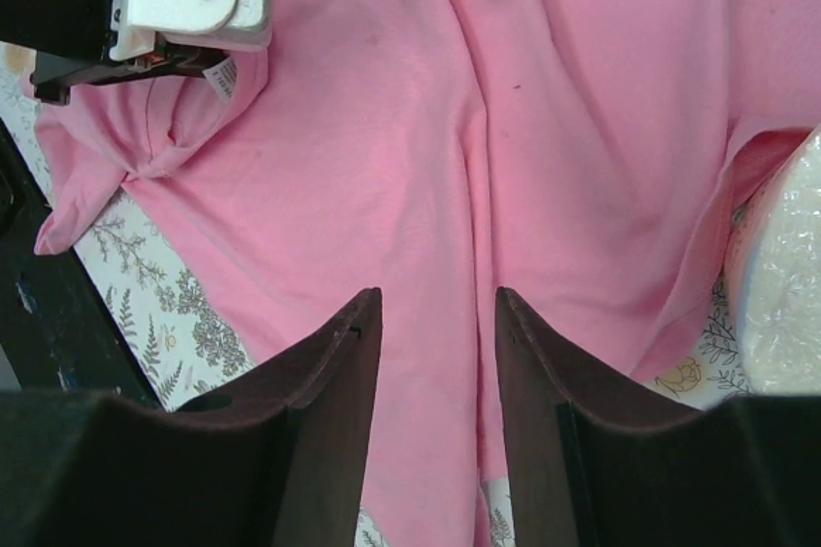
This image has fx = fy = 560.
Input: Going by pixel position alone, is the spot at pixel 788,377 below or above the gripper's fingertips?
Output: below
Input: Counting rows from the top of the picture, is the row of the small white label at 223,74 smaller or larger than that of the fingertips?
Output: smaller
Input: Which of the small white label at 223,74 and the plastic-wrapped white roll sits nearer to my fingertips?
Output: the plastic-wrapped white roll
